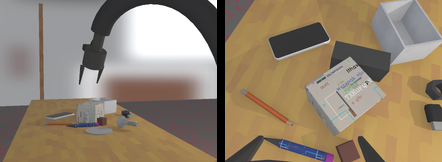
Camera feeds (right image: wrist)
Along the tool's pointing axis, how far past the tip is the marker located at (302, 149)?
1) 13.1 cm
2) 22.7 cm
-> 1) 13.1 cm
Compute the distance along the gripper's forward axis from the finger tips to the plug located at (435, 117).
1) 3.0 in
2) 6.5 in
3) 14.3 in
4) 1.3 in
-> 2) 6.5 in
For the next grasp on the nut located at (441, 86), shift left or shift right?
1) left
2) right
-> 2) right
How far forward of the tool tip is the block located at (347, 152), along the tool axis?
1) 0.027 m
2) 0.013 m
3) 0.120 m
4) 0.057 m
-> 3) 0.120 m
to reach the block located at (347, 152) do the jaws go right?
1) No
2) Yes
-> 2) Yes
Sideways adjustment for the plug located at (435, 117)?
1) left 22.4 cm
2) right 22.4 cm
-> 2) right 22.4 cm
